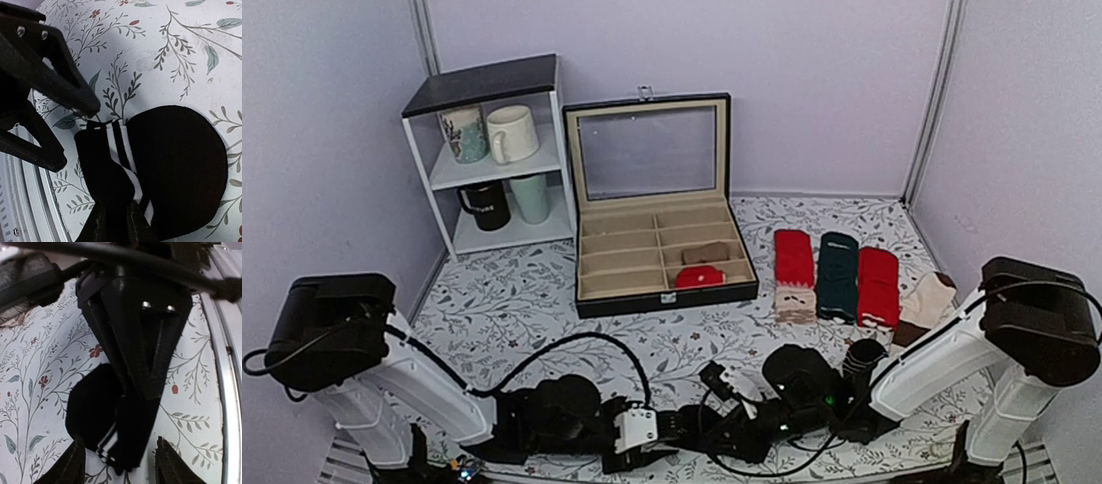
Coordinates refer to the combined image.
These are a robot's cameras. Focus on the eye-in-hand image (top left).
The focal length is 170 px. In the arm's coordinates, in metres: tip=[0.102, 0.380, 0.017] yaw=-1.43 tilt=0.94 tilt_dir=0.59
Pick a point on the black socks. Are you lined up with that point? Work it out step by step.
Black socks: at (179, 162)
Spot straight below the gripper: (116, 207)
Error right in the image: about 0.038 m
Error up in the image: about 0.025 m
Image right, in the arm's axes = (cos(yaw), sin(yaw)) = (cos(-1.43), sin(-1.43)) = (0.140, -0.990)
Image up, in the arm's axes = (-sin(yaw), cos(yaw)) = (0.990, 0.140)
Move = error right * image right + error up * image up = 0.038 * (0.140, -0.990) + 0.025 * (0.990, 0.140) = (0.030, -0.034) m
Goal = tip + move = (0.102, 0.380) + (0.030, -0.034) = (0.132, 0.346) m
Distance to move = sqrt(0.030^2 + (-0.034)^2) = 0.045 m
Lined up (within 0.02 m)? 0.045 >= 0.02, so no
